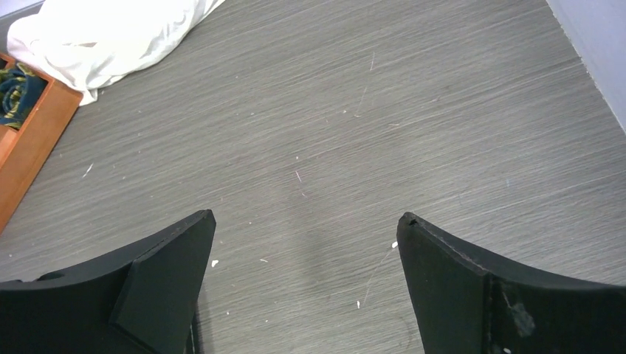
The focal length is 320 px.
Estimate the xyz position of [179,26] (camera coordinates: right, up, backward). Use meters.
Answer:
(-0.189, 0.225, -0.462)

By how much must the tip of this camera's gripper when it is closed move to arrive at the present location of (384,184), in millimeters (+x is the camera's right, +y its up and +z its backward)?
(96, 13, -245)

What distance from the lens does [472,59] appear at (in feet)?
1.351

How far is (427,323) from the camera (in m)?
0.113

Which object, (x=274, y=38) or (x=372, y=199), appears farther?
(x=274, y=38)

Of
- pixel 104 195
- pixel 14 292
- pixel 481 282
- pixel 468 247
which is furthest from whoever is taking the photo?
pixel 104 195

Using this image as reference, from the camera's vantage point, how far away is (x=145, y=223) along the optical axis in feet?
1.411

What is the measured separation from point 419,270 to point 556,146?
36.6 cm

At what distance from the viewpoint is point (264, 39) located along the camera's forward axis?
0.463 m

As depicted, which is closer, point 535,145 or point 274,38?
point 535,145

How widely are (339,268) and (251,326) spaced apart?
126 mm

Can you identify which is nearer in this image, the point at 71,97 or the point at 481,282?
the point at 481,282

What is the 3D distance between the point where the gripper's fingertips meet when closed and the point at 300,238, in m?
0.252

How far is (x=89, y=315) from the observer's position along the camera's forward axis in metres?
0.067

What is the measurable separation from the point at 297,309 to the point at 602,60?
1.550ft

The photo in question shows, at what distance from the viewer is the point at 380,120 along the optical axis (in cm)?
41.2

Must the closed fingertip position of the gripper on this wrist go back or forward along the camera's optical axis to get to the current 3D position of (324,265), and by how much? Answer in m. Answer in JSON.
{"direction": "forward", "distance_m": 0.235}

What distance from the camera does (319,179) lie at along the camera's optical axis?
1.339 feet

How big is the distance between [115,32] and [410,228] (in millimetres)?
506

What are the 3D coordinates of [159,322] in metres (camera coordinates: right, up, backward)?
(-0.046, -0.044, -0.097)

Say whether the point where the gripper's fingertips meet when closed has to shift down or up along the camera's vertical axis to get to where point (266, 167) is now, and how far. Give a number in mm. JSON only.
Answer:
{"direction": "up", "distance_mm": 36}

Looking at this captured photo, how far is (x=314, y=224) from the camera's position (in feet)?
1.301

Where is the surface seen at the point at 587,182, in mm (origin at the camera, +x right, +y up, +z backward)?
(319, -2, -362)

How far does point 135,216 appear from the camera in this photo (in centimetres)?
43.4

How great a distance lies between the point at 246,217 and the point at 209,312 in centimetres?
12.5

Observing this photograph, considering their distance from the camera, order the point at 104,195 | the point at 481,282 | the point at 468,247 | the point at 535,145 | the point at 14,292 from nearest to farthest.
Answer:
the point at 14,292, the point at 481,282, the point at 468,247, the point at 535,145, the point at 104,195

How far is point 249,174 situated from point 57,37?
359 mm
